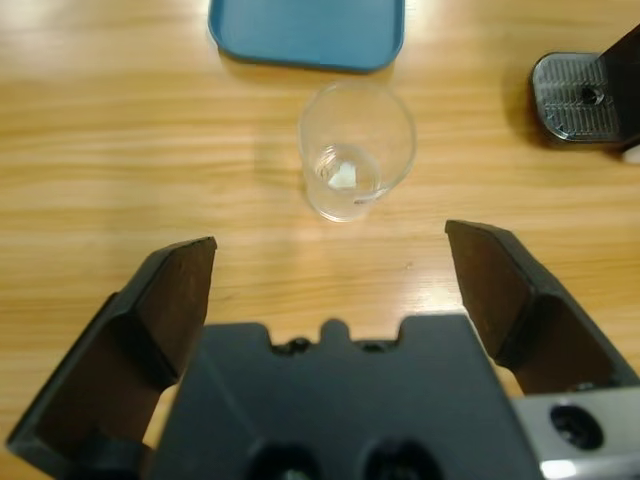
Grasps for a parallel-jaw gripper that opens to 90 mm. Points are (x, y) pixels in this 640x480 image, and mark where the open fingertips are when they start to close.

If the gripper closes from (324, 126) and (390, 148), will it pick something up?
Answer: No

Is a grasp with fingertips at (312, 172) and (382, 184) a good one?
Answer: No

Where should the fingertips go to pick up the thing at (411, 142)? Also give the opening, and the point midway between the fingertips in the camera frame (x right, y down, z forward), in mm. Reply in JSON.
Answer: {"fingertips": [[294, 161], [394, 195]], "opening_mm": 90, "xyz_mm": [15, -69, 254]}

